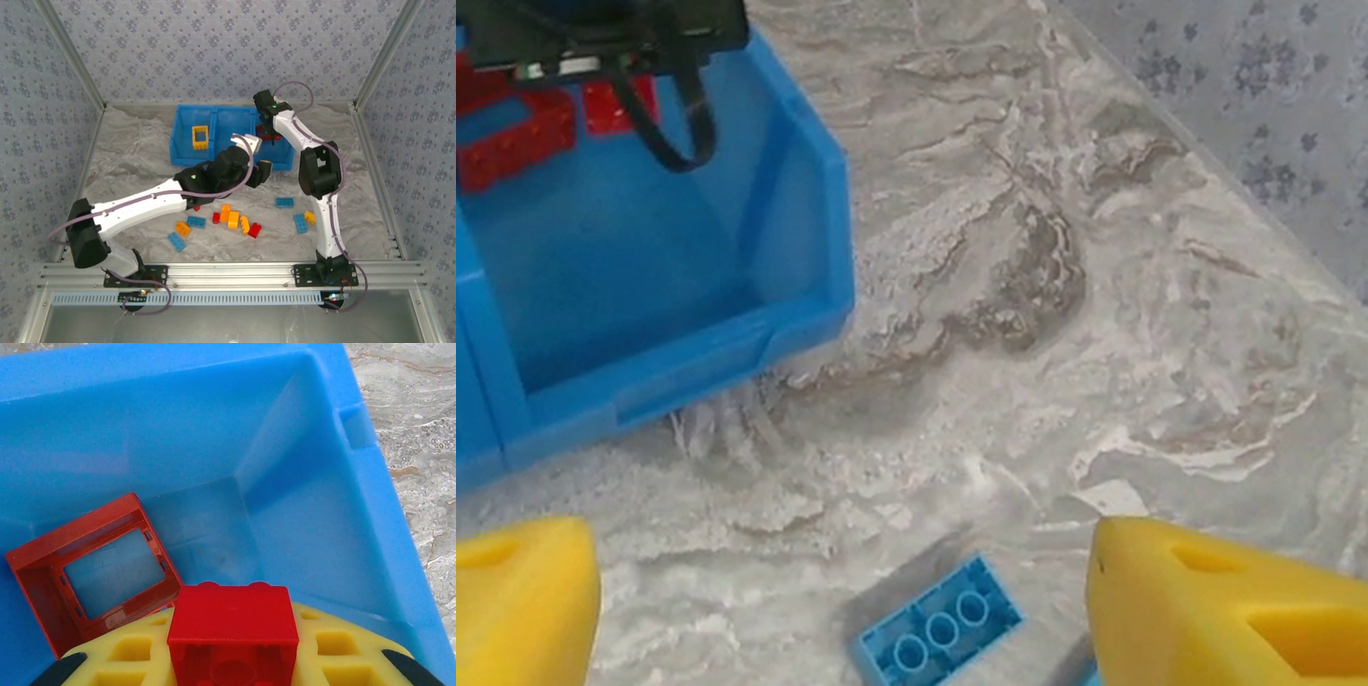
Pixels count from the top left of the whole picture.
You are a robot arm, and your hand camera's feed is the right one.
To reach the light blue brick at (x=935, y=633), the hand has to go right.
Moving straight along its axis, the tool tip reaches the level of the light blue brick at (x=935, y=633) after 0.170 meters.
